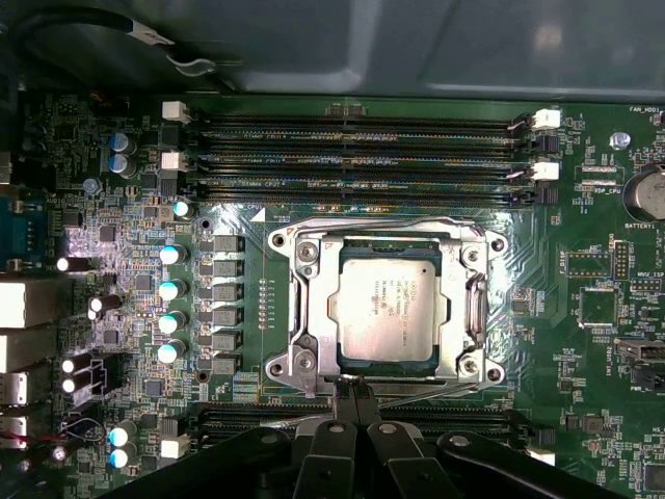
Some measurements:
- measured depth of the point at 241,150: 17.6 centimetres
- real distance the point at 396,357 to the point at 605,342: 9.3 centimetres
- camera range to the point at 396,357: 17.1 centimetres
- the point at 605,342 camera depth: 17.8 centimetres
